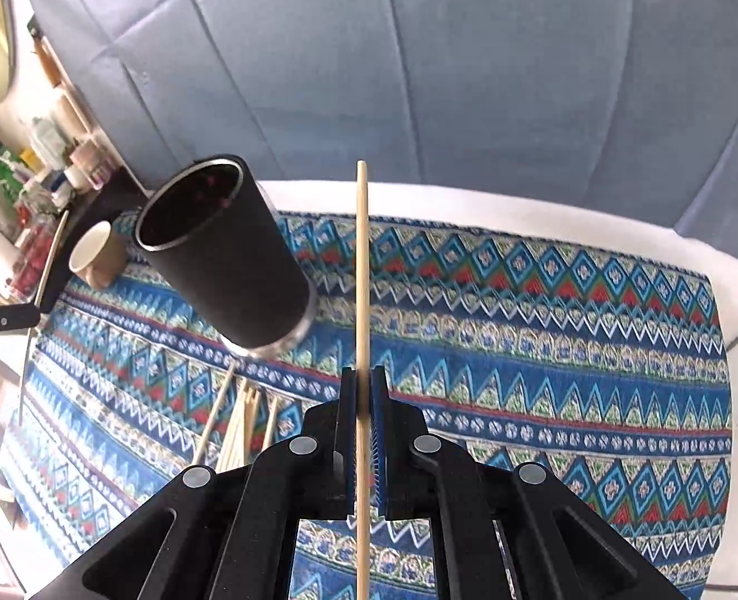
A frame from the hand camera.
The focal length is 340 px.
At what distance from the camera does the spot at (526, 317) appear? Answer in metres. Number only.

0.294

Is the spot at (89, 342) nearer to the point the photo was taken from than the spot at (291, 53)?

no

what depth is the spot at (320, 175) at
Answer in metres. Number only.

0.430

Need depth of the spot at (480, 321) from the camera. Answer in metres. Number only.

0.301

